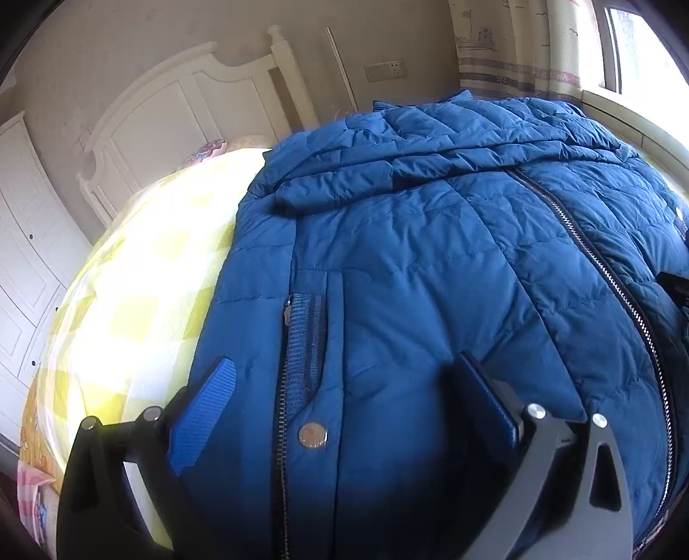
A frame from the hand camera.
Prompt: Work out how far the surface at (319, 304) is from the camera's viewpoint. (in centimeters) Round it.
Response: 15 cm

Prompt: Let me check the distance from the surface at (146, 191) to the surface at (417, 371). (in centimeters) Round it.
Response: 61 cm

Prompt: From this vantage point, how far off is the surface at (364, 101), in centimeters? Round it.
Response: 97 cm

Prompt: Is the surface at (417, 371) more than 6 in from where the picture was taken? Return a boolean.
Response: false

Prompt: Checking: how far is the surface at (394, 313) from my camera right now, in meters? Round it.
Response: 0.13 m

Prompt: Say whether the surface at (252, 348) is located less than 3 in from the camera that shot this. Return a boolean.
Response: false

